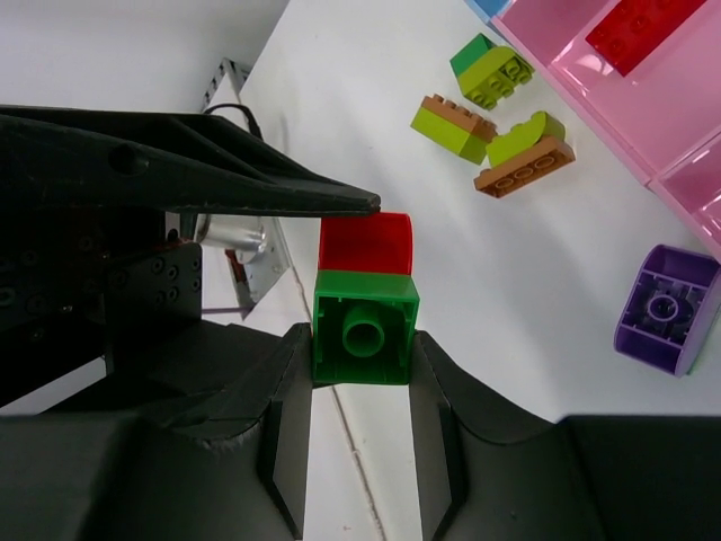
Input: From this vantage point, how far off is the spot at (691, 309)? No need to be exact. Don't use digits.
Output: twenty-one centimetres
Input: Could you estimate how far the spot at (270, 183) is from the camera? No need to be exact. Don't use digits.
Output: fifteen centimetres
Input: Please report the distance between the lens and the spot at (646, 352). No need to be exact. Don't use digits.
Output: twenty-three centimetres
Input: How far off is the spot at (404, 258) from whoever took this picture? No need to be exact. Don't use digits.
Output: sixteen centimetres
Input: quick check: the spot at (598, 379) or the spot at (475, 105) closer to cam?
Output: the spot at (598, 379)
Input: What's the spatial distance between the spot at (246, 138) and the spot at (598, 379)? No need to be exact. Don't use digits.
Output: twenty-five centimetres
Input: Is it more than 8 centimetres from the camera to the spot at (246, 138)? True or false?
Output: true
